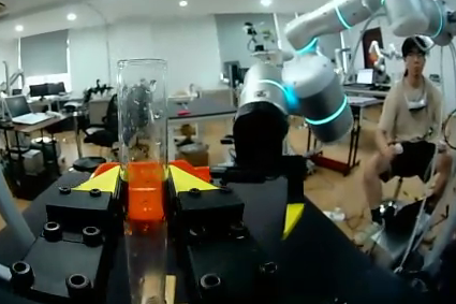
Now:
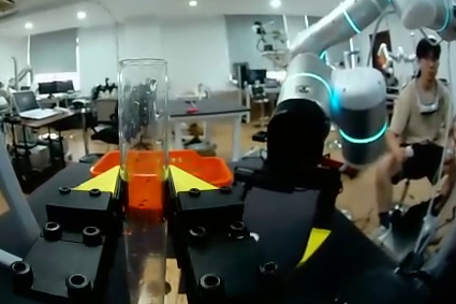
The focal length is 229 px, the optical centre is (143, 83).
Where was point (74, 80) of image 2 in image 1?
[65, 81]
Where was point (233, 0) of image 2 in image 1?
[223, 0]
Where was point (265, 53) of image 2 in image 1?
[256, 53]
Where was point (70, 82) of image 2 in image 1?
[61, 84]
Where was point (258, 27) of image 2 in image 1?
[248, 27]
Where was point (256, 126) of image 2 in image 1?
hidden
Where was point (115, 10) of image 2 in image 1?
[105, 11]
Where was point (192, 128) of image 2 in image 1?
[184, 128]
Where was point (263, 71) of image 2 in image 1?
hidden
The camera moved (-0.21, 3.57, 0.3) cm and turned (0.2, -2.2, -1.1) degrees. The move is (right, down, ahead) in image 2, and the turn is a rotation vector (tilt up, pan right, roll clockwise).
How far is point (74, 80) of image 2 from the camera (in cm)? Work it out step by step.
Match in image 1: (65, 81)
Lens distortion: small
Without the rotation = (65, 81) rotated by (-0.2, 2.2, 1.1) degrees = (75, 80)
Shift in x = 75 − 74 = 1 px, too small to triangulate
Depth ≈ 547.0 cm
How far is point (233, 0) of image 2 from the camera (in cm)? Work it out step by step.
Match in image 1: (223, 0)
Lens distortion: too large to triangulate
Depth ≈ 409.5 cm
